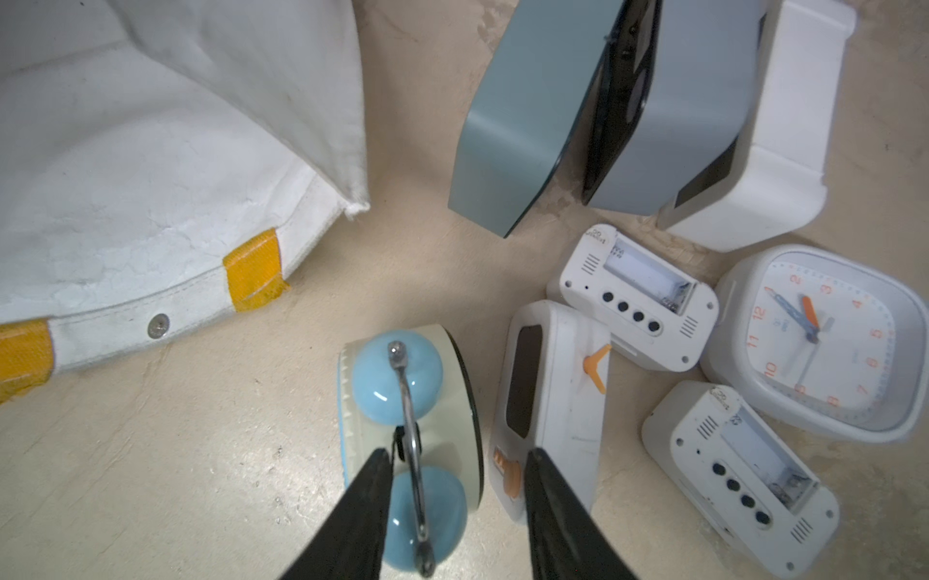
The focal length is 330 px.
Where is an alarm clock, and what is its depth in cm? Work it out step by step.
Position in the image: (817, 345)
Endpoints: (798, 426), (843, 257)
Span in the image = √((843 − 798)² + (426 − 257)²) = 175 px
Real span ≈ 9.4 cm
Depth = focal length × real span ÷ span in the image = 330 × 9.4 ÷ 175 = 17.7 cm
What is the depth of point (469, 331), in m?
0.217
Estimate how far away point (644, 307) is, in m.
0.191
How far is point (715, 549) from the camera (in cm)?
19.8
